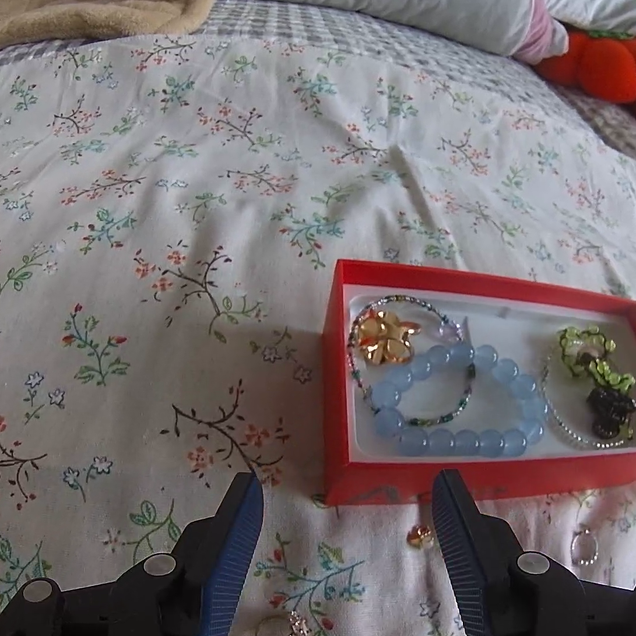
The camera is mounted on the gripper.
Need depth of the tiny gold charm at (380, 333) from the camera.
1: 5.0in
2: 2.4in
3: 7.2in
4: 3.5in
3: 7.2in
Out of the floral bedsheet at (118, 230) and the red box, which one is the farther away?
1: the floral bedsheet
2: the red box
1: the floral bedsheet
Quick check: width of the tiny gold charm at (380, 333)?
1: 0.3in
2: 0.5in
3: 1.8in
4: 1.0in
4: 1.0in
